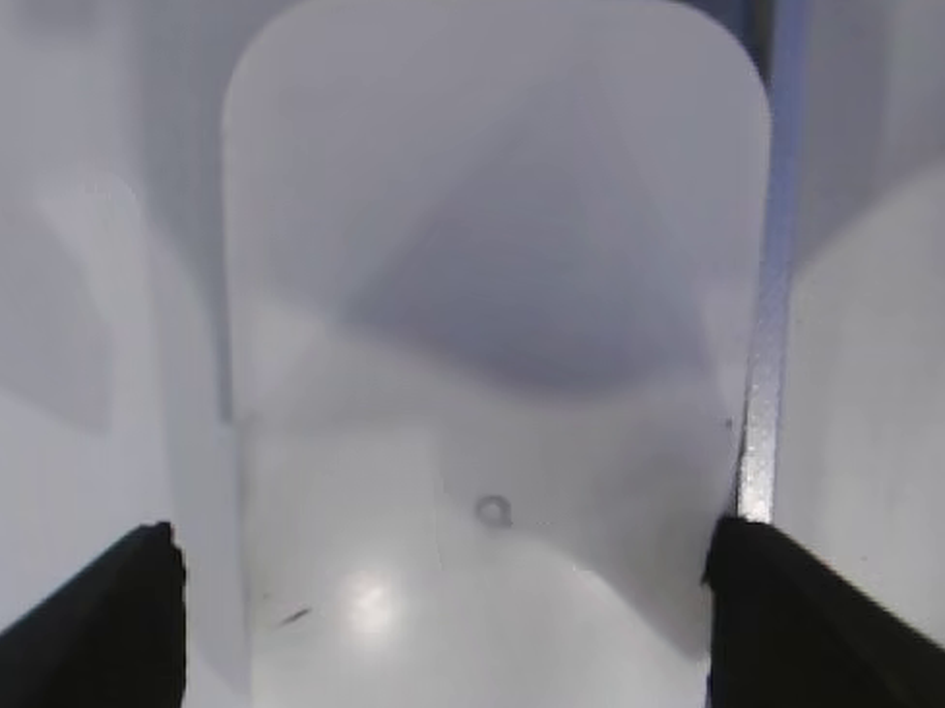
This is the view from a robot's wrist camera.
Input: Which way should you move, and how far in each direction, so you point directly at the flat white rounded eraser?
Output: right: 0.6 cm, up: 1.8 cm
